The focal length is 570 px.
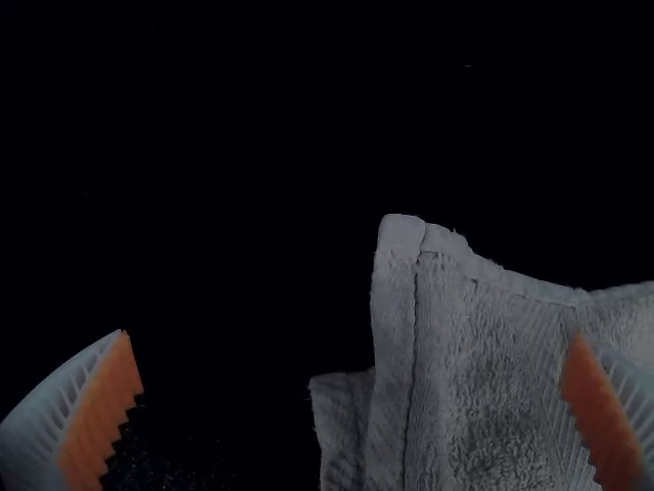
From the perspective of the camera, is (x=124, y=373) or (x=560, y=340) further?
(x=560, y=340)

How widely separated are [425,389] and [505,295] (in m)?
0.045

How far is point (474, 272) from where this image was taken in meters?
0.187

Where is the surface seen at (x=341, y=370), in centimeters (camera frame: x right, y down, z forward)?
(-0.5, 4.0, 19.1)

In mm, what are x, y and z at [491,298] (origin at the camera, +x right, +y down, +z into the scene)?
(46, 14, 187)

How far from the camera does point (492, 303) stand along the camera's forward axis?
0.613 feet

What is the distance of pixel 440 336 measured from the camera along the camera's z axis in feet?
0.582

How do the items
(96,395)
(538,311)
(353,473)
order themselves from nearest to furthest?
(96,395)
(353,473)
(538,311)

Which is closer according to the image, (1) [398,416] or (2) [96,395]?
(2) [96,395]

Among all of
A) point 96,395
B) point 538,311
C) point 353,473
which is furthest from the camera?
point 538,311

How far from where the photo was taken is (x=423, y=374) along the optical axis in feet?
0.562

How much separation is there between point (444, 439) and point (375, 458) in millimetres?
23

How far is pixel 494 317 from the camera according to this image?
0.186m

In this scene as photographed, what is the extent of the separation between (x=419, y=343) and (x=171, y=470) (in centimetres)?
9.7

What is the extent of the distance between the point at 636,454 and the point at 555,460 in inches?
4.59

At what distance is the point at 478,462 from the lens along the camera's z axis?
0.171m

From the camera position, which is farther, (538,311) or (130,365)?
(538,311)

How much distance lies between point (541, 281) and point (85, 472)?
16.5cm

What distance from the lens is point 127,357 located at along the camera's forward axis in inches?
3.60

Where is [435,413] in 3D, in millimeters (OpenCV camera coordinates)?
(25, 49, 168)

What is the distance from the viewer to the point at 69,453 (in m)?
0.068

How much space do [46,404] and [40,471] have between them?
13mm

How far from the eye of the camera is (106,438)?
8.2 cm
